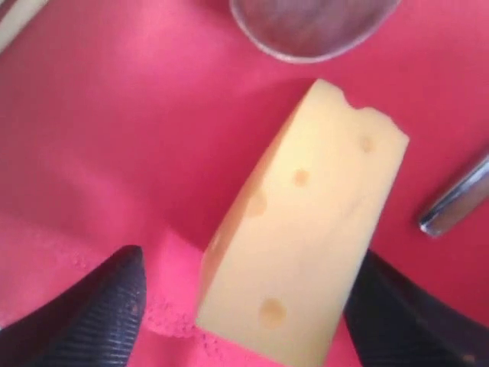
For a straight-on approach to the metal knife at (454, 202), what lateral and vertical repositioning does the gripper need first? (Unit: centimetres) Return JSON. Count right and down as positive. Answer: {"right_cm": 6.3, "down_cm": -2.3}
The metal knife at (454, 202) is how far from the camera? (Unit: centimetres) Return JSON. Answer: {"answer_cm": 11.6}
